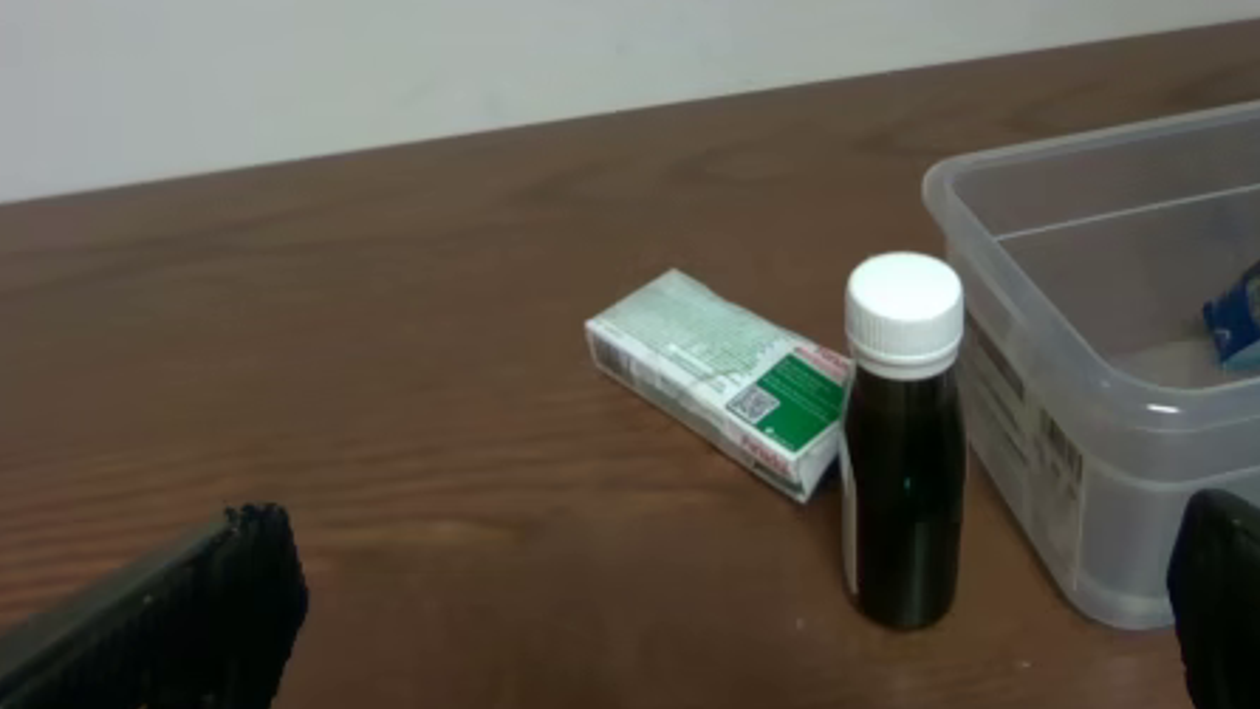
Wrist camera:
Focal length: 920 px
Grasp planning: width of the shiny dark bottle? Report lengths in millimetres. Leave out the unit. 33
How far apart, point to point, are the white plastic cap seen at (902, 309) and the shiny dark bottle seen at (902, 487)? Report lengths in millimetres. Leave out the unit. 52
